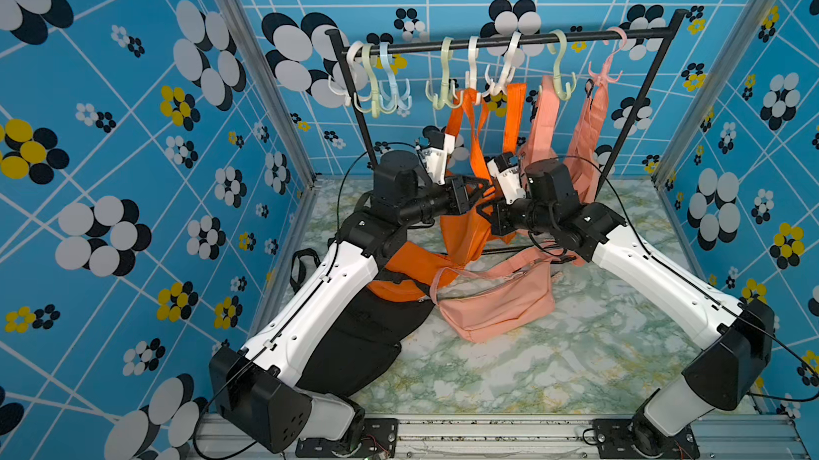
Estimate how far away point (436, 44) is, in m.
0.644
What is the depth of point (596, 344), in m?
0.882
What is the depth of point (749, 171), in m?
0.889
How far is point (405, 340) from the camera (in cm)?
88.7
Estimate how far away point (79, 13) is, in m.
0.525
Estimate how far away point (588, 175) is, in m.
0.950
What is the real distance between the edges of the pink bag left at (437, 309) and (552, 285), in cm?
28.7
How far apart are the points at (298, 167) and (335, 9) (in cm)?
53.7
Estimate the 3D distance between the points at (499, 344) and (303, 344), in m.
0.550
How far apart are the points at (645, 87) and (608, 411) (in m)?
0.695
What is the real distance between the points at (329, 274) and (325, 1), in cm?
69.3
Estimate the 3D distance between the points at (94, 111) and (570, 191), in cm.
73.0
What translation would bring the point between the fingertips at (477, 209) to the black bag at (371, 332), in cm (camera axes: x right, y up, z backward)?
-24.8, -29.5, -11.9
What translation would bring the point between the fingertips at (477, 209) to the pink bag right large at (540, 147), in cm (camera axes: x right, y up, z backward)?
13.6, 13.3, -2.4
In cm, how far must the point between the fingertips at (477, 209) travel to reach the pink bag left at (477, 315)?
27.7
